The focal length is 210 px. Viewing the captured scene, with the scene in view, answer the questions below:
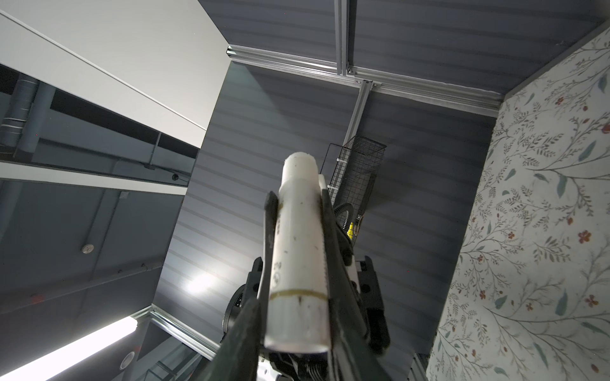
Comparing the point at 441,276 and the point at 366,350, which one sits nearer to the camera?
the point at 366,350

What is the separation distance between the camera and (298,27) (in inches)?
25.19

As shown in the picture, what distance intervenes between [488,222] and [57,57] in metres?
2.075

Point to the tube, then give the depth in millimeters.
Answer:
(297, 264), 84 millimeters

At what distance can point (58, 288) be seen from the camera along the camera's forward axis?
7.135ft

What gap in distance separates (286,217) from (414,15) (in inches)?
23.91

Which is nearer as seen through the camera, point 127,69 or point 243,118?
point 243,118

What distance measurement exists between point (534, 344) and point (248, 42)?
1006 mm

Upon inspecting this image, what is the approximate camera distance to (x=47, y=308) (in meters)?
2.108

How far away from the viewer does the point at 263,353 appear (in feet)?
0.642

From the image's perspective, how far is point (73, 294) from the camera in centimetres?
230.0

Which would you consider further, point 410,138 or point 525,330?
point 410,138

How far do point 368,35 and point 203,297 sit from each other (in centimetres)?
97.1

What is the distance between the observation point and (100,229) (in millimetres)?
2376

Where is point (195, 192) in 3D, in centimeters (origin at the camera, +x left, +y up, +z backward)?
(39.1, -2.3, -84.9)

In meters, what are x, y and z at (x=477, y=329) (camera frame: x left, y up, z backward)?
(-0.364, -0.267, -0.424)

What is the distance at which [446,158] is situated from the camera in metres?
0.665

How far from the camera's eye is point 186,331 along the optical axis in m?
0.792
